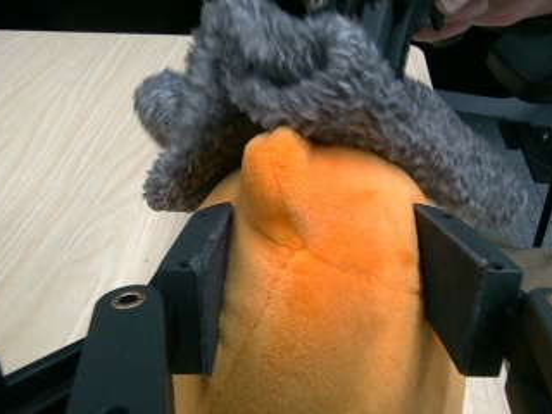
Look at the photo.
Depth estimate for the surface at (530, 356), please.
6.2 centimeters
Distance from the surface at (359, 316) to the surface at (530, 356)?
3.0 centimeters
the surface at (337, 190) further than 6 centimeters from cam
Yep
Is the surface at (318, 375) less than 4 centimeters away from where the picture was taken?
Nope
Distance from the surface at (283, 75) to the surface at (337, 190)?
3.4 centimeters
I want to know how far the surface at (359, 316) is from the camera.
7.7 centimeters
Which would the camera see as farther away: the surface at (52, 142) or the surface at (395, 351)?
The surface at (52, 142)
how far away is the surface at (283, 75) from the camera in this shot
9.6 centimeters
